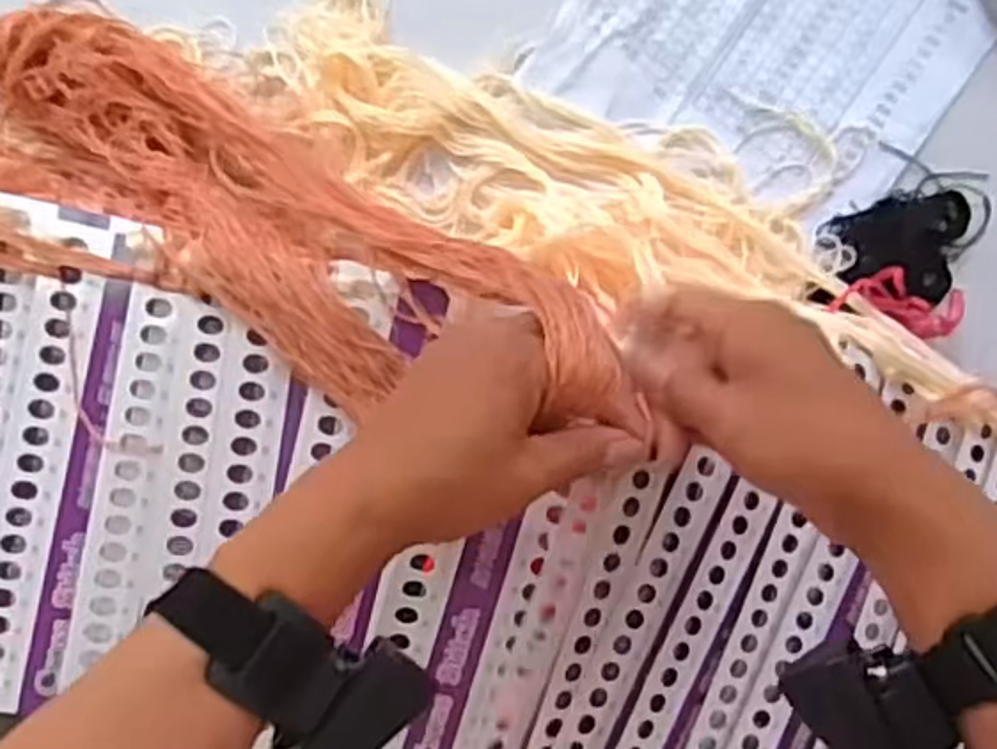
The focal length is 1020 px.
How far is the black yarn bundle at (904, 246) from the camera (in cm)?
56.2
